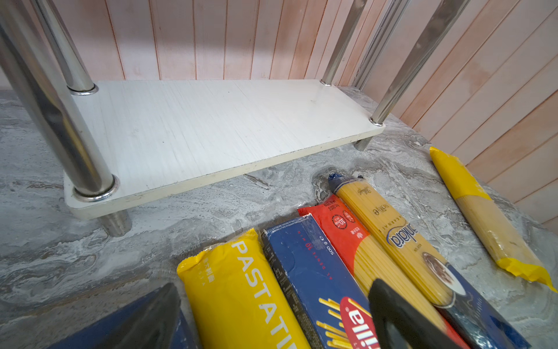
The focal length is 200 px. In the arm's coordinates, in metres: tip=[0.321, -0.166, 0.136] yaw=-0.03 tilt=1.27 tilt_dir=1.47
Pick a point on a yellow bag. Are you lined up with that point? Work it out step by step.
Yellow bag: pixel (243, 313)
Where the gripper would land if lowered straight down: (246, 332)
Gap right in the picture: about -0.004 m
Gap up in the picture: about 0.012 m
Picture right, in the arm's axes = (cos(yaw), sin(yaw)) = (cos(-0.03), sin(-0.03)) = (1.000, -0.030)
Picture up, in the arm's axes = (-sin(yaw), cos(yaw)) = (0.030, 1.000)
Move = gap right * picture right + gap up * picture up = -0.004 * (1.000, -0.030) + 0.012 * (0.030, 1.000) = (-0.004, 0.012) m
Target = tip + move = (0.321, -0.166) + (-0.004, 0.012) = (0.317, -0.154) m
Length of the move = sqrt((-0.004)^2 + 0.012^2) = 0.013 m
Lined up (within 0.02 m)? 0.013 < 0.02, so yes
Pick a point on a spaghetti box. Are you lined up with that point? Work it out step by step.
Spaghetti box: pixel (326, 298)
Where the gripper would land if lowered straight down: (246, 332)
Gap right in the picture: about 0.071 m
Gap up in the picture: about 0.024 m
Picture right, in the arm's axes = (cos(yaw), sin(yaw)) = (cos(-0.03), sin(-0.03)) = (1.000, -0.030)
Picture up, in the arm's axes = (-sin(yaw), cos(yaw)) = (0.030, 1.000)
Move = gap right * picture right + gap up * picture up = 0.071 * (1.000, -0.030) + 0.024 * (0.030, 1.000) = (0.072, 0.022) m
Target = tip + move = (0.321, -0.166) + (0.072, 0.022) = (0.393, -0.144) m
Length of the move = sqrt(0.072^2 + 0.022^2) = 0.075 m
Lined up (within 0.02 m)? 0.075 >= 0.02, so no
